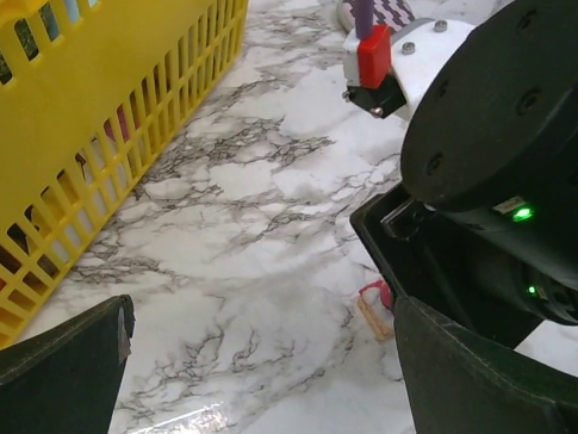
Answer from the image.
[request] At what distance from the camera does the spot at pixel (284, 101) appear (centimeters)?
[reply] 48.7 centimetres
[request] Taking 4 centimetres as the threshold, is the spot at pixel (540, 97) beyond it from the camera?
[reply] yep
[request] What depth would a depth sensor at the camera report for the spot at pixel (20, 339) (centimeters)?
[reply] 33.9 centimetres
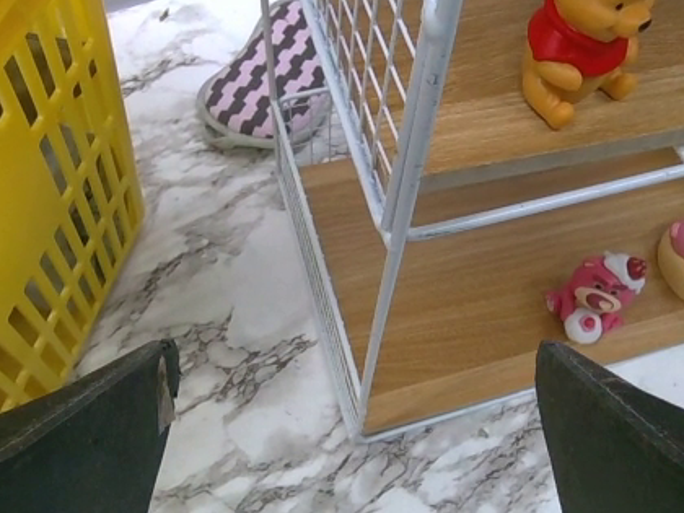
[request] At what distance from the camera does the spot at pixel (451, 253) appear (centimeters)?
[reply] 42.5 centimetres
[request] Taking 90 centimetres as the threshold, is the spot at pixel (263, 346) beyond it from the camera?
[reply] nope
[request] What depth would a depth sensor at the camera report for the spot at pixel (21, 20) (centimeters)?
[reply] 22.1 centimetres
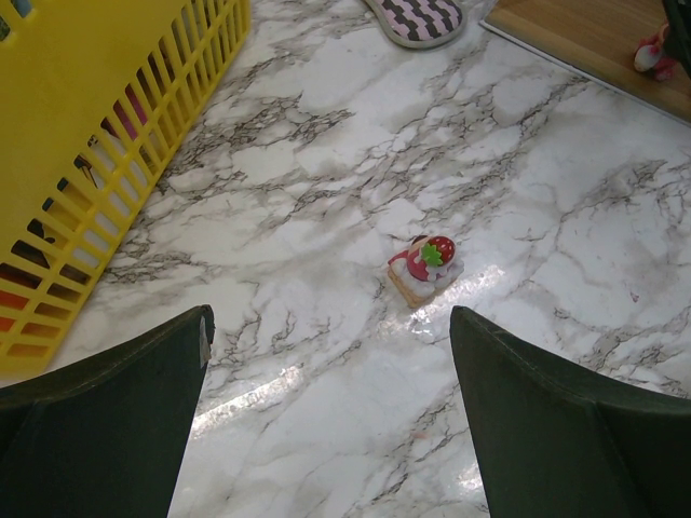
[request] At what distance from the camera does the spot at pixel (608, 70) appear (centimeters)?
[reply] 43.1 centimetres
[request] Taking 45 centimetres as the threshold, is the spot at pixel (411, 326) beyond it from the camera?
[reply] nope
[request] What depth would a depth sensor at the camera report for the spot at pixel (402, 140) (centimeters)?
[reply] 40.5 centimetres
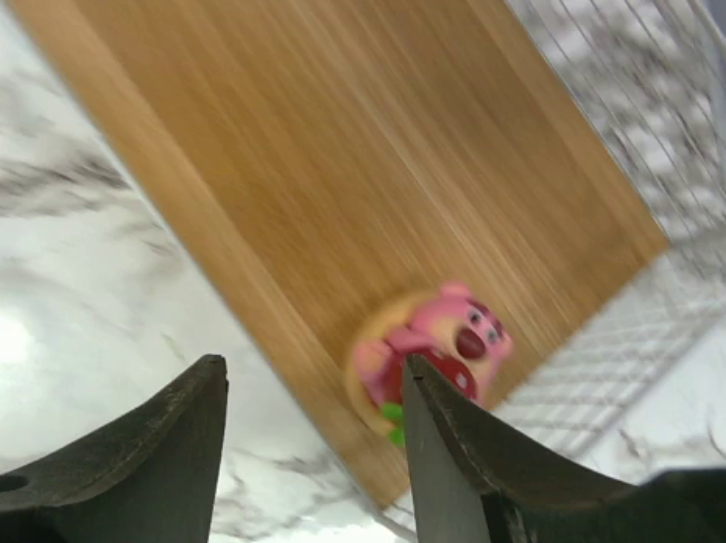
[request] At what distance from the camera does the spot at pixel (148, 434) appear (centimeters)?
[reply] 9.2 centimetres
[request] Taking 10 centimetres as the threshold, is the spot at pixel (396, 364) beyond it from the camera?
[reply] yep
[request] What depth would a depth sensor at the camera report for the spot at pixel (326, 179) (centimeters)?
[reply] 25.0 centimetres
